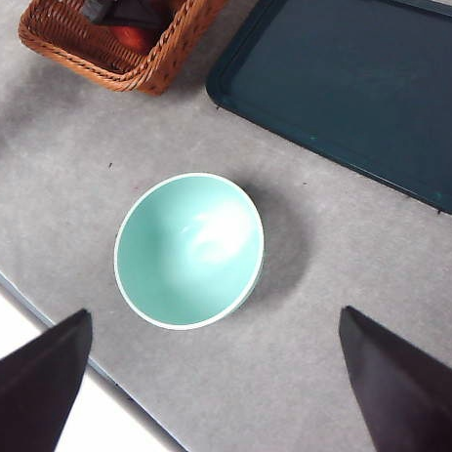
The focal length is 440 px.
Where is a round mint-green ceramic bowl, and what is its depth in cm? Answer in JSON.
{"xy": [189, 246], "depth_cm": 38.5}
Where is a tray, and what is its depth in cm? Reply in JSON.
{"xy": [397, 85], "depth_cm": 36.8}
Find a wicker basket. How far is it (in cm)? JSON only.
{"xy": [55, 29], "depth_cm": 47.8}
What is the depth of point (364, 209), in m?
0.349
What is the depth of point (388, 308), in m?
0.320
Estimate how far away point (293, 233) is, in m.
0.361
